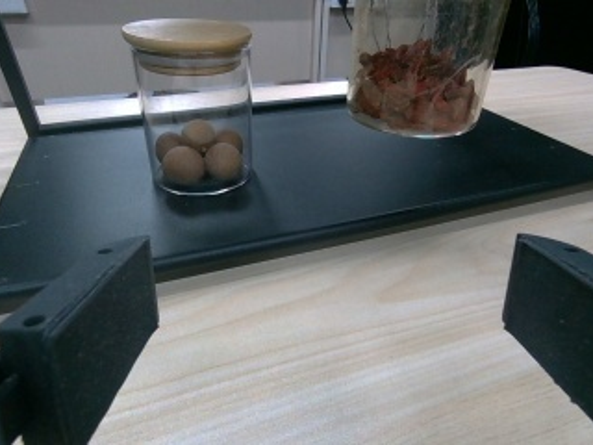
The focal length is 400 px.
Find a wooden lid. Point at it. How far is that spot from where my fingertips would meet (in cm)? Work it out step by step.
Where the fingertips would meet: pixel (332, 249), depth ≈ 11.4 cm
Wooden lid: pixel (188, 38), depth ≈ 19.7 cm
Ahead = object depth - fingertip depth = 19.7 - 11.4 = 8.3 cm
Right of the fingertips ≈ -6.3 cm
Down from the fingertips ≈ -9.8 cm
Total distance = √(ahead² + right² + down²) = √(8.3² + (-6.3)² + (-9.8)²) = 14.3 cm
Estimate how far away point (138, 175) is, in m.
0.26
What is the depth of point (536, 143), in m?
0.32
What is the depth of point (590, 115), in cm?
40.9
